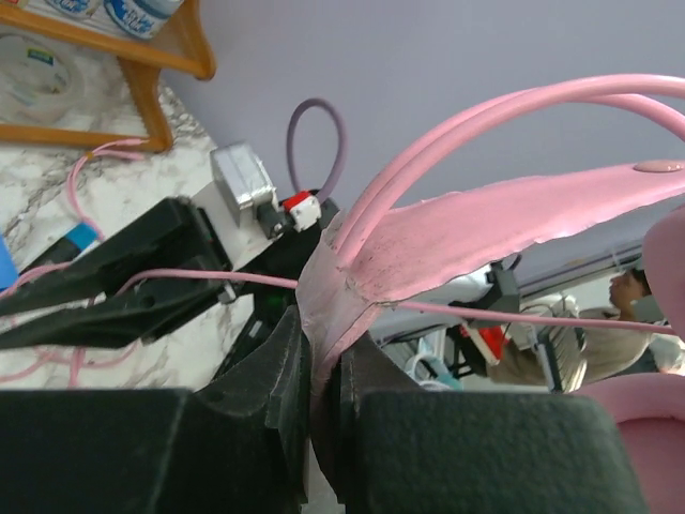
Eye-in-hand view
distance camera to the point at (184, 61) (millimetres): 575
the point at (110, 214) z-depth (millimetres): 572
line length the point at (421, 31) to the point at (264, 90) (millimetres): 283
